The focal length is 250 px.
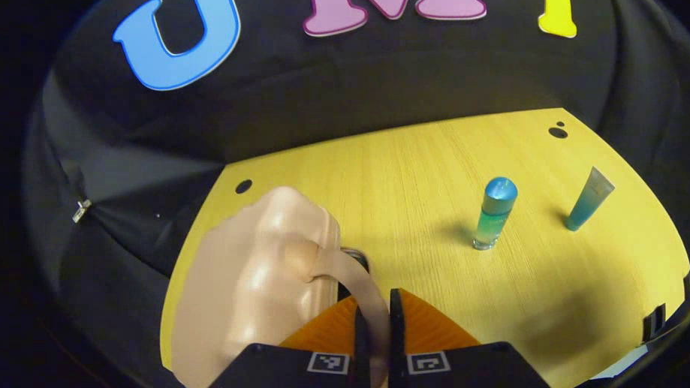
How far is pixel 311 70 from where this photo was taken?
44.1cm

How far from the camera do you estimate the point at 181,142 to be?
1.932 feet

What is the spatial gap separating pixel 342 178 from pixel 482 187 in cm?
28.8

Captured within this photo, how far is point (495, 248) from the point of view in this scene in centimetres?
31.2

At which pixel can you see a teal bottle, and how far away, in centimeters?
(494, 212), 24.0 centimeters

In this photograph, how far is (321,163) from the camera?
1.911 ft

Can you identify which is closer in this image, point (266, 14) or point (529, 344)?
point (529, 344)

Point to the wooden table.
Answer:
(426, 163)

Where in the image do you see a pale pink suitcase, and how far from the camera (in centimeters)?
(250,283), 13.1 centimeters

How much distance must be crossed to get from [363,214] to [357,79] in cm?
31.7

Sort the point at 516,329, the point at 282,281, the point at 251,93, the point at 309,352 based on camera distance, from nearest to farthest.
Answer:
the point at 309,352 → the point at 282,281 → the point at 516,329 → the point at 251,93

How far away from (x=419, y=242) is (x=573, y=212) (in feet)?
0.874

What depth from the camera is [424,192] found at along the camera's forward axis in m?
0.436

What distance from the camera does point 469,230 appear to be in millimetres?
350

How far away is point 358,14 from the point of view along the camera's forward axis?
329mm

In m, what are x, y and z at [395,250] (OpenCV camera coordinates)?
(0.077, 0.102, 0.369)

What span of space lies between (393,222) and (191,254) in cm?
50.5

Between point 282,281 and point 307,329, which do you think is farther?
point 282,281

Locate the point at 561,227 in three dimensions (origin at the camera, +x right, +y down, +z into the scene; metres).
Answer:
(0.356, 0.072, 0.281)

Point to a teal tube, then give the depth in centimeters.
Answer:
(588, 197), 20.6 centimeters

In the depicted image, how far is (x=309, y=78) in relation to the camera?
0.460 metres
